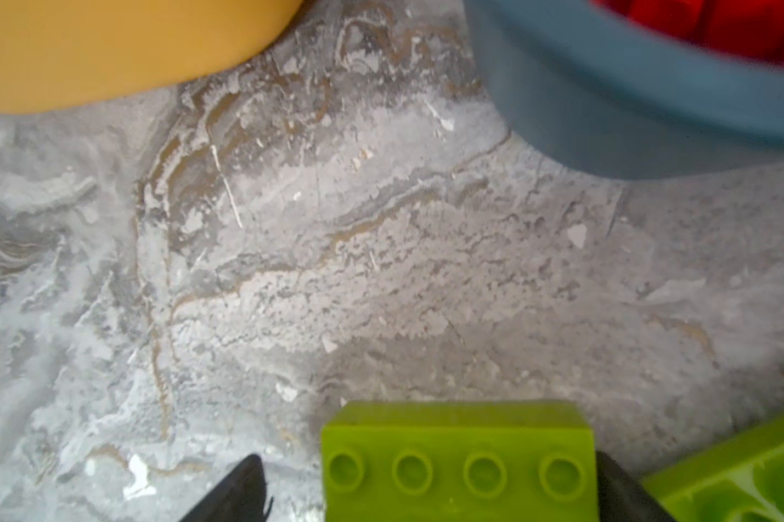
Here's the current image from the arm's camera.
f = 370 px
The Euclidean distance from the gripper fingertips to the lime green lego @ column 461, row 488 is 1.6 cm.
